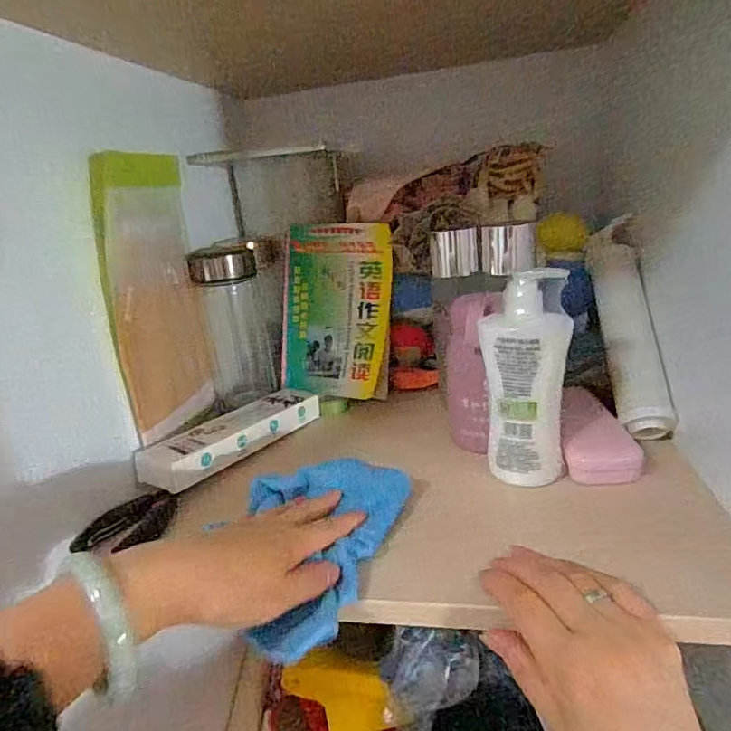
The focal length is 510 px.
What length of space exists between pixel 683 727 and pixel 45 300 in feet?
1.560

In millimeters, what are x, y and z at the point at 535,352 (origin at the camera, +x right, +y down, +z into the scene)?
(123, -10, 372)

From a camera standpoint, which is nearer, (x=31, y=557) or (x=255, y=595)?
(x=255, y=595)

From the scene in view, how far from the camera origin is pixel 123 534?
1.298ft

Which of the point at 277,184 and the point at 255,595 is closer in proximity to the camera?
the point at 255,595

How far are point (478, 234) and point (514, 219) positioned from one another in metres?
0.125

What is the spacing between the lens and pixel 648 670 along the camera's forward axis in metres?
0.254

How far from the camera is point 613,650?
256 millimetres

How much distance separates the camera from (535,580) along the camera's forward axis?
0.292 metres

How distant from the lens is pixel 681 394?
427mm

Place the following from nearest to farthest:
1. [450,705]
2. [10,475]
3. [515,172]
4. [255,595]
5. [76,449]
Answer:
[255,595] < [10,475] < [76,449] < [450,705] < [515,172]

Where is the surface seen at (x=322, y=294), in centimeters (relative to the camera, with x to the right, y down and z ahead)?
(-5.1, -8.4, 60.5)

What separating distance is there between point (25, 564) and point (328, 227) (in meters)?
0.425

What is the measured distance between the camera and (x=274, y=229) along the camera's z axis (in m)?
0.644

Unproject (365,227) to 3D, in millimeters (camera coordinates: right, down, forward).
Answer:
(-1, -153, 567)

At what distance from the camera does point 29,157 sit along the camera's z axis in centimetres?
36.5

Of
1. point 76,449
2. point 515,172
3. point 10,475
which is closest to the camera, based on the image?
point 10,475

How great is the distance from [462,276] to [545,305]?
142 millimetres

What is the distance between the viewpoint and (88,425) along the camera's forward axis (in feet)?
1.360

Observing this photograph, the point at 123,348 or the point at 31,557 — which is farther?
the point at 123,348

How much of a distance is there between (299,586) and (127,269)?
0.304 meters

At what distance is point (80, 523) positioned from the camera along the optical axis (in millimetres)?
393

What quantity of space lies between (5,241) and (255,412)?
0.260 meters
